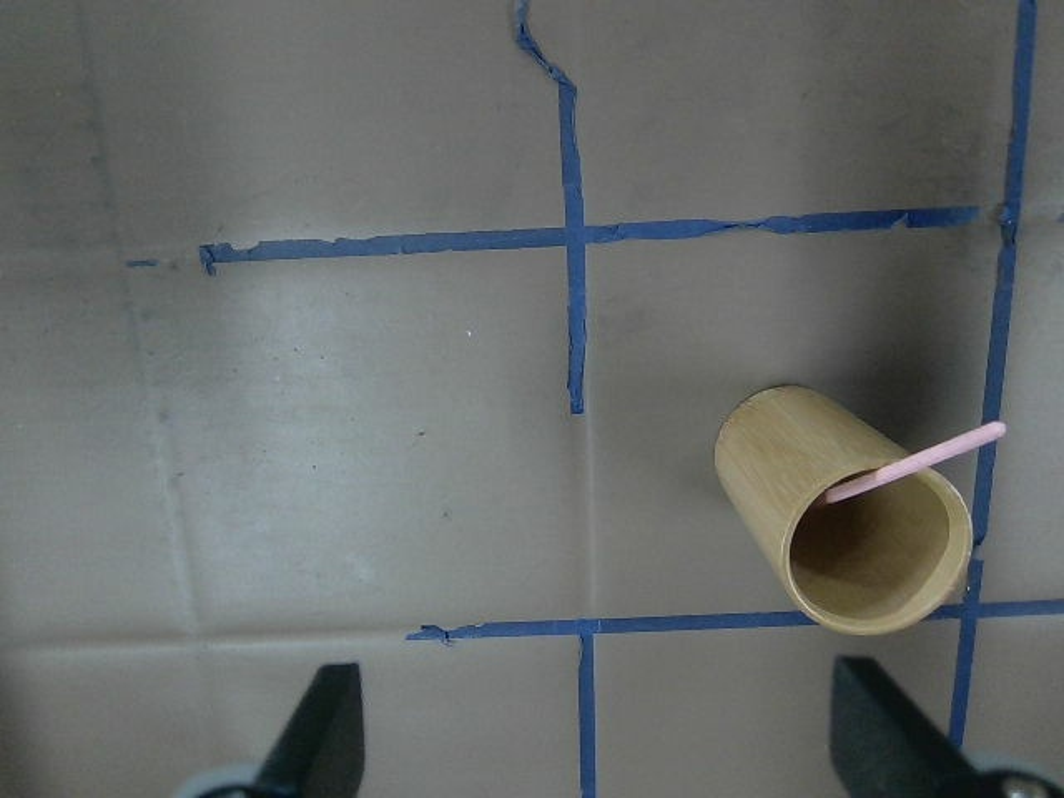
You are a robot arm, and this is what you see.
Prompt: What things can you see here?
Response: I can see a wooden-looking cup, a pink stick, strips of blue tape on a brownish-grey surface, and two dark gripper fingers.

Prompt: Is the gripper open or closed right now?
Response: It's open.

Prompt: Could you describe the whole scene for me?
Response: The camera looks down at a brownish-grey surface marked with strips of blue tape, some of them torn and peeling. A wooden-looking cylindrical cup sits toward the right with a thin pink stick poking out of it. Two dark gripper fingers show at the bottom edge.

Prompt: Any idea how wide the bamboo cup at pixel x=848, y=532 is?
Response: 8.3 cm

